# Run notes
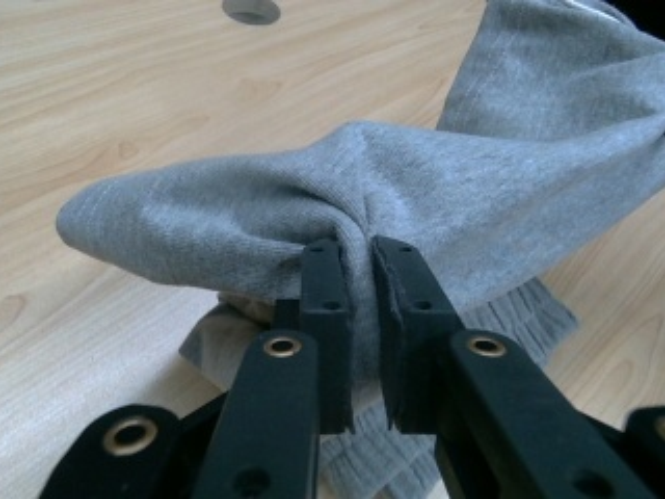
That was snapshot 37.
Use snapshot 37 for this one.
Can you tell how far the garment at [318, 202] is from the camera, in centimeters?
roughly 10.9 centimeters

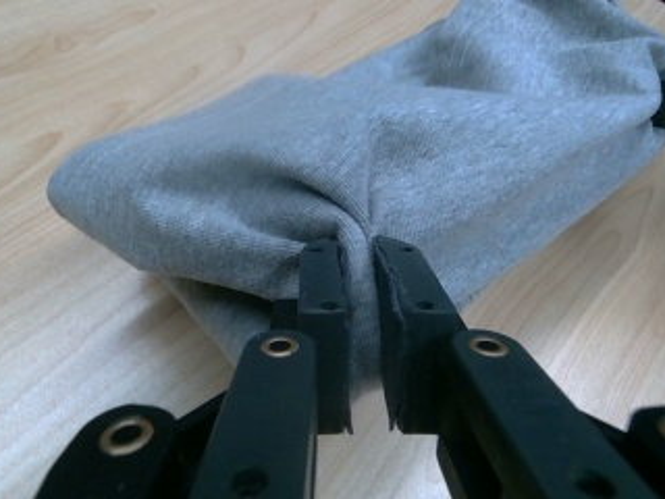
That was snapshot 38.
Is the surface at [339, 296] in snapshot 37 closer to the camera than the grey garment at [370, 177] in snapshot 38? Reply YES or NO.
YES

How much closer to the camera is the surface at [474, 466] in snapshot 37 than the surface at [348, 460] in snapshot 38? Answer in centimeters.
9.6 centimeters

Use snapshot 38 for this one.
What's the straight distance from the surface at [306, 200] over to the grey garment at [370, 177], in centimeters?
roughly 1.9 centimeters

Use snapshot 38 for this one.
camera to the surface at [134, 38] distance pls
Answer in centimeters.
roughly 25.6 centimeters

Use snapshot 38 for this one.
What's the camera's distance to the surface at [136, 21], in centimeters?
roughly 26.5 centimeters

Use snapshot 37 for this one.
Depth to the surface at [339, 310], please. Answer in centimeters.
roughly 7.7 centimeters

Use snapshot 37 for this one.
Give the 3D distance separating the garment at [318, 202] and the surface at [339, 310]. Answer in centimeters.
roughly 3.9 centimeters

